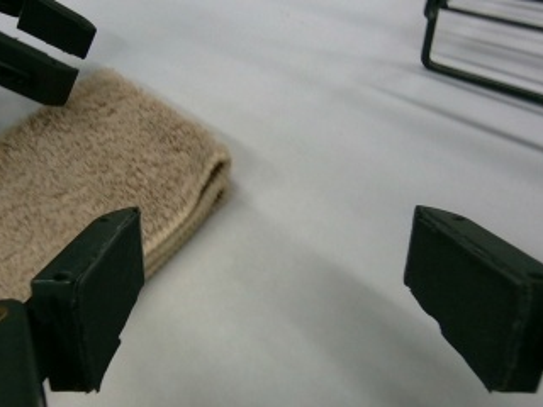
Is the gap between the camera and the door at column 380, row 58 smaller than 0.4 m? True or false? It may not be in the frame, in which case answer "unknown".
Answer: unknown
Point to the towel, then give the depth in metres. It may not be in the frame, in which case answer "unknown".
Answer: column 70, row 170, 0.173 m
